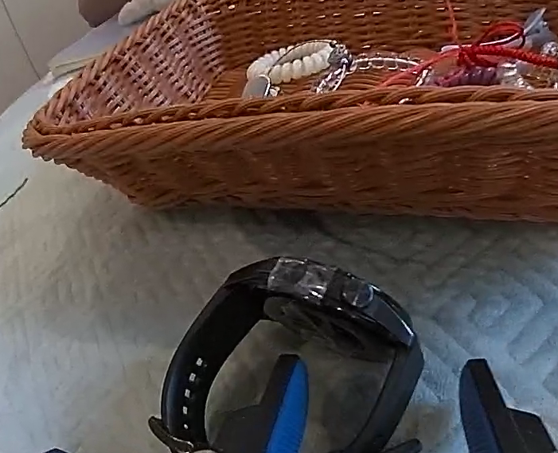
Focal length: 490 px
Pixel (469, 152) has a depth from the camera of 12.9 centimetres.
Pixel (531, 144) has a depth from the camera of 11.4 centimetres.
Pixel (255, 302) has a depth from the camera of 13.5 centimetres.
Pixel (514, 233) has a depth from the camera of 15.8 centimetres.
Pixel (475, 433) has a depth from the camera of 9.1 centimetres.
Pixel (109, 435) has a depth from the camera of 15.2 centimetres.
